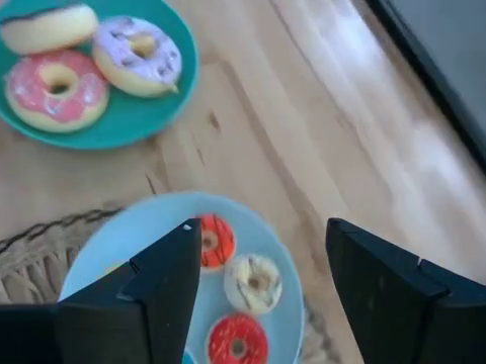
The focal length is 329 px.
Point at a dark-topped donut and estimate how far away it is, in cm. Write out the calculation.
Pixel: (46, 24)
Endpoints: (4, 41), (97, 20)
Apparent size = sqrt((97 - 4)^2 + (41 - 20)^2) = 95 px
Physical size ≈ 7.9 cm
Depth = focal length * physical size / apparent size = 329 * 7.9 / 95 = 27.4 cm
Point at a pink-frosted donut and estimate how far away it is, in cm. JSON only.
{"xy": [57, 90], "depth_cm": 29.6}
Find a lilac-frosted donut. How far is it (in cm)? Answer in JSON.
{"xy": [137, 52], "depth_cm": 31.0}
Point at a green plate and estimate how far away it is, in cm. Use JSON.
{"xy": [120, 115], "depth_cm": 31.8}
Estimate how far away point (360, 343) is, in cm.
8.5
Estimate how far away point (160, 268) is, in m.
0.071
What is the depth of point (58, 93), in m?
0.295
